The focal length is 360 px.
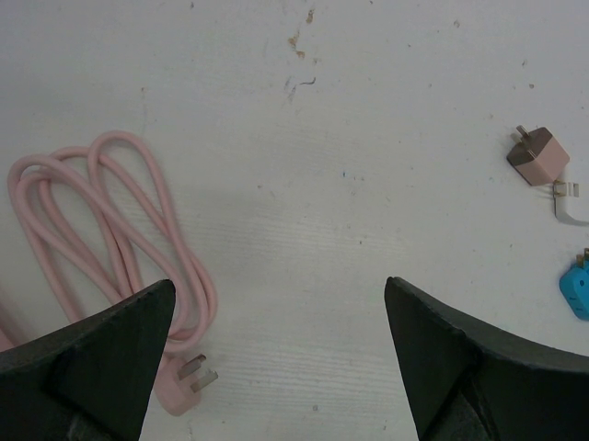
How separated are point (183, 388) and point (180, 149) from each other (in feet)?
0.59

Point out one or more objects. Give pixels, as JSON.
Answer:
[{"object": "pink cable", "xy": [110, 230]}]

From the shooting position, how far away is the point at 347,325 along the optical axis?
30.8cm

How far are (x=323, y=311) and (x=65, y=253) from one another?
0.20 m

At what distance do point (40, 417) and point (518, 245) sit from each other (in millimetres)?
398

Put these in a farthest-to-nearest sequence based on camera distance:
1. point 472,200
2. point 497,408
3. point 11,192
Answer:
1. point 472,200
2. point 11,192
3. point 497,408

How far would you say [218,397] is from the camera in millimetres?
278

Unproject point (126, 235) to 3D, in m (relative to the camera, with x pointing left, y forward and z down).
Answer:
(0.132, 0.270, 0.009)

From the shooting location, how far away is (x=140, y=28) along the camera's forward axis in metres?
0.30

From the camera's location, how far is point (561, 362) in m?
0.06

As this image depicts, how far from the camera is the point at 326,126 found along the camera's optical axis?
32.6 cm

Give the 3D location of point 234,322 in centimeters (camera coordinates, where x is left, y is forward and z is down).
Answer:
(5.3, 28.7, 7.9)

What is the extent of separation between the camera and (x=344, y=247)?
1.038 ft

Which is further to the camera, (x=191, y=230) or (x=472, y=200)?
(x=472, y=200)

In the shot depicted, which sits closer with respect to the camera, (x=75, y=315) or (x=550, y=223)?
(x=75, y=315)

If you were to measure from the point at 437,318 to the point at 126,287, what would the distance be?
0.24 metres

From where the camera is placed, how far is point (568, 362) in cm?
6.4

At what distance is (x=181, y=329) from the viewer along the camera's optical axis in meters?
0.28
